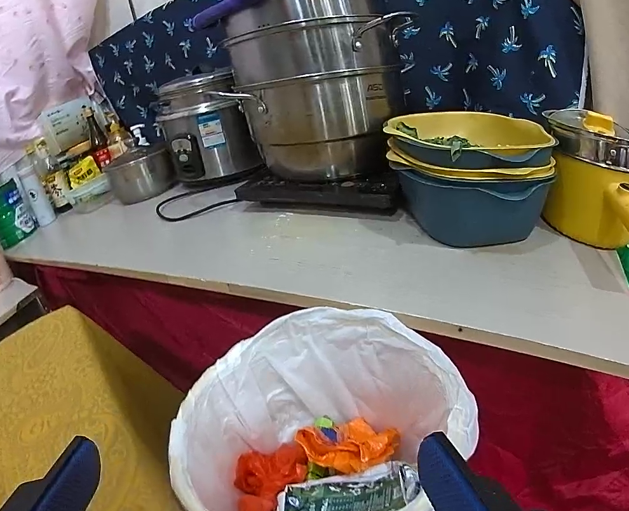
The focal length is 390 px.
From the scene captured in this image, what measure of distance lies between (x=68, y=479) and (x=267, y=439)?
372 millimetres

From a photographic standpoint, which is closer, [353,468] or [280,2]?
[353,468]

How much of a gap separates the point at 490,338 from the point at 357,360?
0.146 m

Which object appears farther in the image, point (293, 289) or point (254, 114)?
point (254, 114)

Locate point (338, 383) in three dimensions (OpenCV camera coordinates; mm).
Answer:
(29, 143, 428)

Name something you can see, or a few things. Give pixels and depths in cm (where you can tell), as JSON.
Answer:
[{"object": "steel steamer pot", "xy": [313, 87], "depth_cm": 53.3}, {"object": "yellow pot", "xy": [592, 188]}, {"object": "green printed pouch", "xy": [346, 500], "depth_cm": 28.4}, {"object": "grey counter", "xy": [351, 267], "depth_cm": 47.2}, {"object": "white bag", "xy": [321, 343], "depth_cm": 40.9}]

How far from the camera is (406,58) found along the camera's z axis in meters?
0.809

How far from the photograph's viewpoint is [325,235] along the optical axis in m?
0.559

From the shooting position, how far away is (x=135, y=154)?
2.876 ft

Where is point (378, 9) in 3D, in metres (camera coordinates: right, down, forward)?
(0.110, -0.382, 0.517)

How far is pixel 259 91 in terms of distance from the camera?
1.845ft

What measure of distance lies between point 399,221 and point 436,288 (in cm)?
18.1

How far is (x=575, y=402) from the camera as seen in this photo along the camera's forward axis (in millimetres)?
420

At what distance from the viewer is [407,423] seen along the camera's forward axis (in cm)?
38.7

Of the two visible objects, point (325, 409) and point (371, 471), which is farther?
point (325, 409)

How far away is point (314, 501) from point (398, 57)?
2.005ft

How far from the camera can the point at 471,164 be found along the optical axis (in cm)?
40.5

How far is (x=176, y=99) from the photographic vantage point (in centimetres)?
77.8
